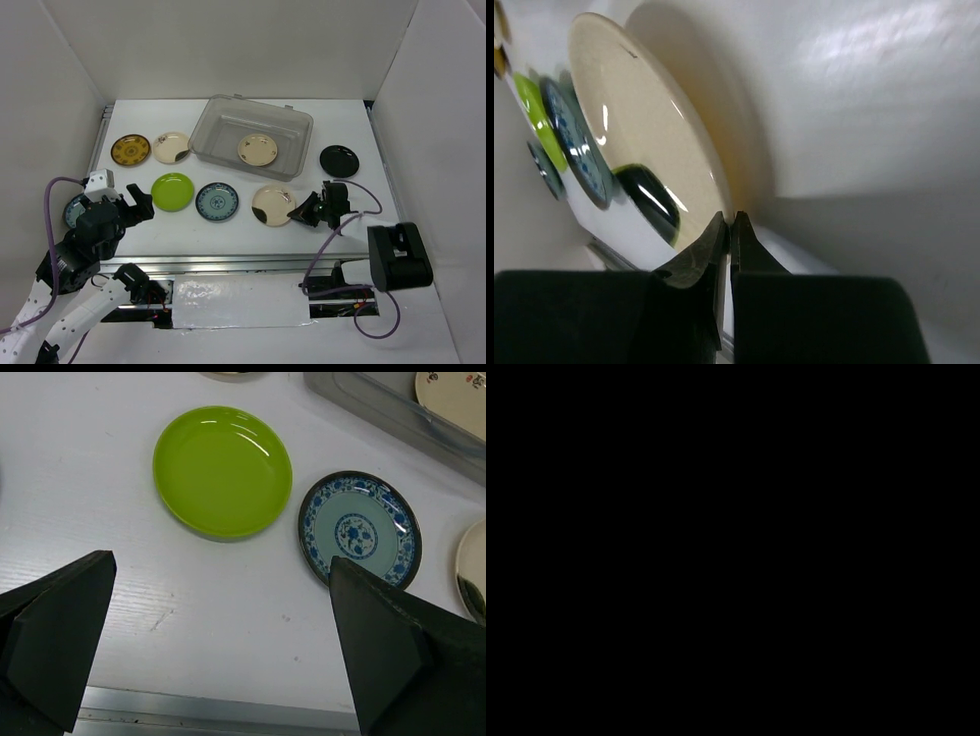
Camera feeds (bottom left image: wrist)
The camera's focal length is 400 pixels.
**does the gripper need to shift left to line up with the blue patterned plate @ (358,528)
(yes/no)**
no

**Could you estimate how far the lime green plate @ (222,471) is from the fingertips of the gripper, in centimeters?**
roughly 29.4 centimeters

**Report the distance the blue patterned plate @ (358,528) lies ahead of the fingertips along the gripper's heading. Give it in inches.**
roughly 7.9 inches

